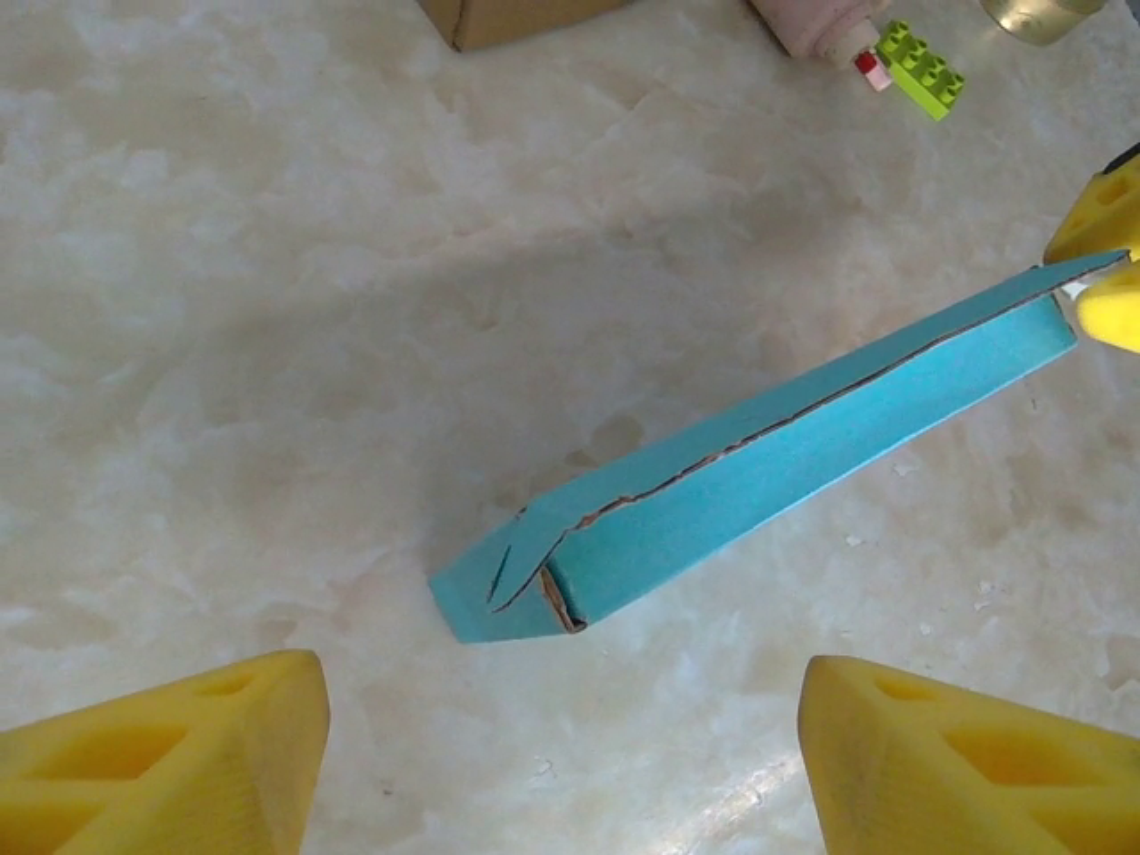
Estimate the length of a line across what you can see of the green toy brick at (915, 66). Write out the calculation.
Real span ≈ 6.2 cm
Opposite edges: (881, 35), (954, 103)
Apparent span = √((954 − 881)² + (103 − 35)²) = 100 px
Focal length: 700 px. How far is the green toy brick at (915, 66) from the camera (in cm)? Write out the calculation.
Depth = focal length × real span ÷ apparent span = 700 × 6.2 ÷ 100 = 43.4 cm
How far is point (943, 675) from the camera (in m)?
0.330
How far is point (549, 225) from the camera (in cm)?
32.5
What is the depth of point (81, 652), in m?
0.224
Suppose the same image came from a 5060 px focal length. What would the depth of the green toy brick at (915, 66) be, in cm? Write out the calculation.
Depth = focal length × real span ÷ apparent span = 5060 × 6.2 ÷ 100 = 313.7 cm
